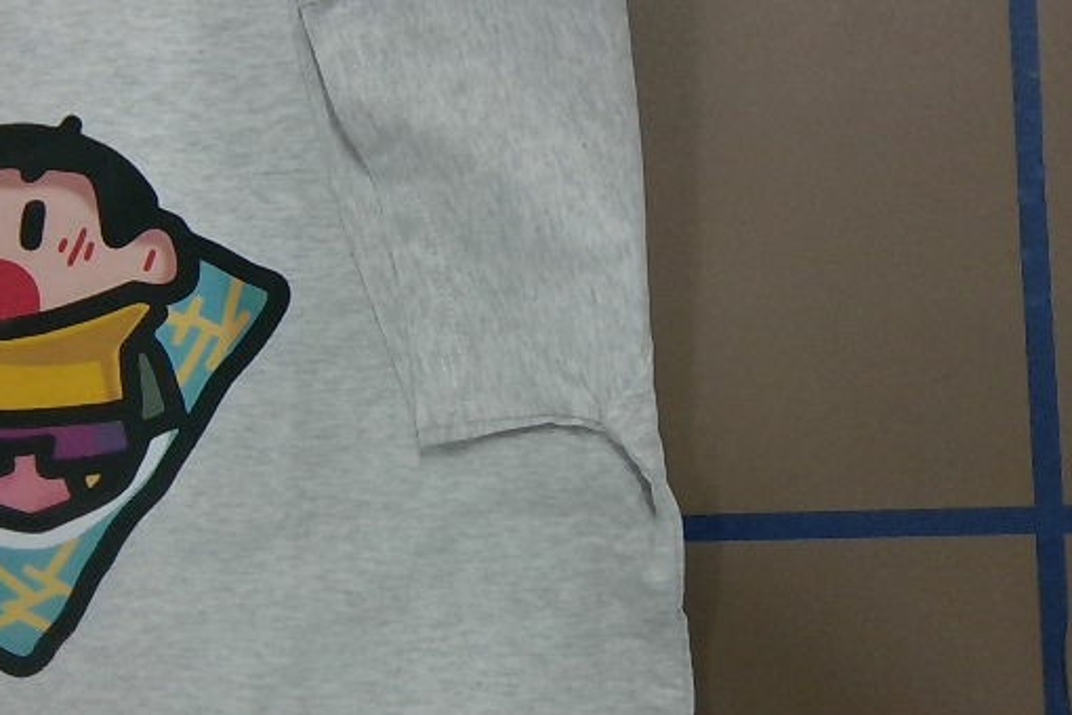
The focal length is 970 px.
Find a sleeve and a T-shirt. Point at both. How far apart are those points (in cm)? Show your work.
Sleeve: pixel (478, 80), depth: about 36.2 cm
T-shirt: pixel (297, 505), depth: about 36.5 cm
Offset across the image: about 17.3 cm
Depth offset = 36.5 - 36.2 = 0.3 cm
Total distance = sqrt(offset across the image^2 + depth offset^2) = sqrt(17.3^2 + 0.3^2) = 17.3 cm
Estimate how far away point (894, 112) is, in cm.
35.8
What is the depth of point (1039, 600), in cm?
34.6
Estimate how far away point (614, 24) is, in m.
0.346
